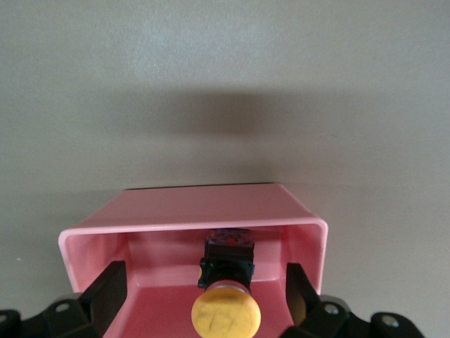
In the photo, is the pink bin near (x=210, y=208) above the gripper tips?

Yes.

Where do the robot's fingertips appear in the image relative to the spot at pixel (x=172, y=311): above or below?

The robot's fingertips appear above the spot at pixel (x=172, y=311) in the image.

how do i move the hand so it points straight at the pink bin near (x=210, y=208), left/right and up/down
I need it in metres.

You'd go 0.00m right and 0.04m up.

